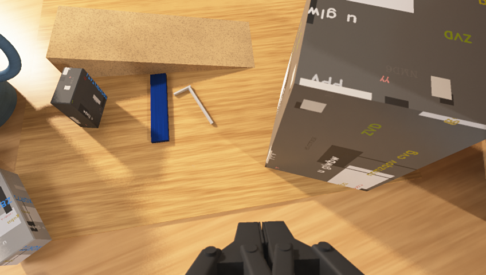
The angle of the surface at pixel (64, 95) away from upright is 90°.
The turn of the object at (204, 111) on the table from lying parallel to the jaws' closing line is 60°.
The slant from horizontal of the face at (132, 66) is 90°.
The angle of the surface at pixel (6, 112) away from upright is 0°.
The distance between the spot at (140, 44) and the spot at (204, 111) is 4 inches.
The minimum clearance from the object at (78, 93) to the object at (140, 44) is 1 inch.
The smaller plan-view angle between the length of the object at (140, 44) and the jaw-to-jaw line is 3°.
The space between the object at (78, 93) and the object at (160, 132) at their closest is 2 inches.
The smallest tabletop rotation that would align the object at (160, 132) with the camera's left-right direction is 82°.
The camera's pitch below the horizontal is 67°.
